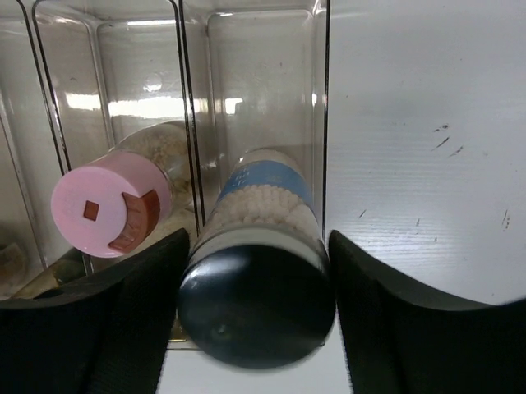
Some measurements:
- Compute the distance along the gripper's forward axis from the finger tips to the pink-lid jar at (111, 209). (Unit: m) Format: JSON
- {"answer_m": 0.008}
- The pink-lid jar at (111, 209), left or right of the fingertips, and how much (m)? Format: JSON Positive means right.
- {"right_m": -0.068}
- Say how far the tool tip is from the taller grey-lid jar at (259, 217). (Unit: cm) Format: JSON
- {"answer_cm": 2.7}
